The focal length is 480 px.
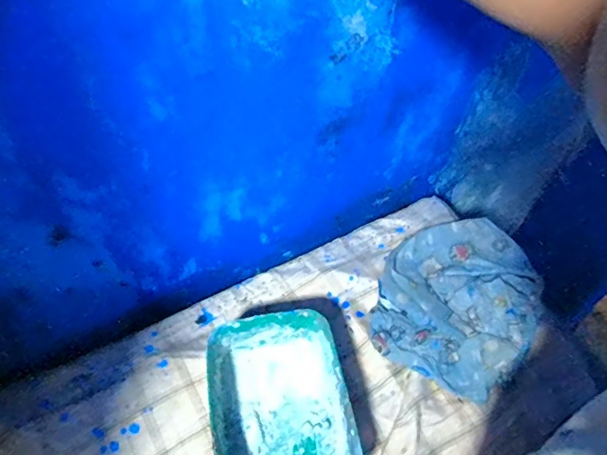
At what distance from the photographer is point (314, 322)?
555 mm

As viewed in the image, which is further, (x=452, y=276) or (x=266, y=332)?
(x=452, y=276)

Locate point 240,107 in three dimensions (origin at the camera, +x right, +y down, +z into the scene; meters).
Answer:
(-0.073, -0.138, 0.551)

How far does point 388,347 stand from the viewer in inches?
22.54

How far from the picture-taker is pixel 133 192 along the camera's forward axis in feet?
1.80

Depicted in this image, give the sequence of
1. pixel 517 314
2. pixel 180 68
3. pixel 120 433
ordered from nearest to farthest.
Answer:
pixel 180 68 < pixel 120 433 < pixel 517 314

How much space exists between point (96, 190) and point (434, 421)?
18.12 inches

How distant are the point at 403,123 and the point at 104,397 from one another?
1.784ft

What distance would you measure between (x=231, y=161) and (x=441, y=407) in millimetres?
389

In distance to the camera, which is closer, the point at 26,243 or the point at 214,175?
the point at 26,243

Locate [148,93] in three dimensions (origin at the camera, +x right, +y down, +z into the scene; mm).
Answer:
(-153, -132, 472)

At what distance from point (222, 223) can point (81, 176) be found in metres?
0.21

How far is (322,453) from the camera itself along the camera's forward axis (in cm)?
53.4

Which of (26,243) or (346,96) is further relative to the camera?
(346,96)

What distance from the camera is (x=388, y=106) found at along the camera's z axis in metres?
0.68

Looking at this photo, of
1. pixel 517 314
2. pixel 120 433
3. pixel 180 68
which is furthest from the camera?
pixel 517 314

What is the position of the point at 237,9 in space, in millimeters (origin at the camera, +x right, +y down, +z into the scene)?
(-63, -209, 460)

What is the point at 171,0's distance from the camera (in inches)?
16.67

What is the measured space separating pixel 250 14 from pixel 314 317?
1.080 feet

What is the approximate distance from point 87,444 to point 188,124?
14.70 inches

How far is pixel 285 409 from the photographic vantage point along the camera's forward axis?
56.1 centimetres

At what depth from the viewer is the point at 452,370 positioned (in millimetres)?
576

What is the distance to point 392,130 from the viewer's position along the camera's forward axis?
0.72m
